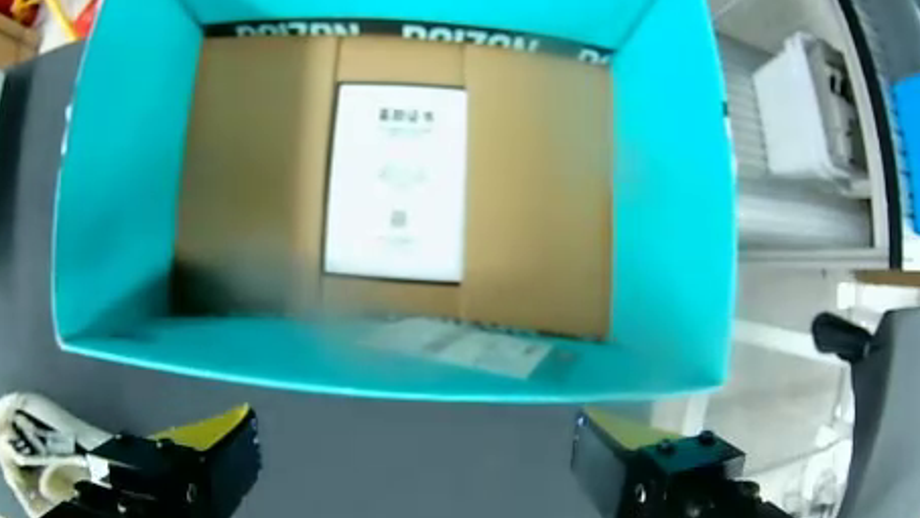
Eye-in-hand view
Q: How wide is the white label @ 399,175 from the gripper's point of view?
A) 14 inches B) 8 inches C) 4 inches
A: C)
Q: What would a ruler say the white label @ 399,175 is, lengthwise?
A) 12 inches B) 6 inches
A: B)
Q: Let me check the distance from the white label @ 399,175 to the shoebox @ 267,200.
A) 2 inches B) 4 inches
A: B)
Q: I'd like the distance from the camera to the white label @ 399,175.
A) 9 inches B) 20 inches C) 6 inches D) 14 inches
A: D)
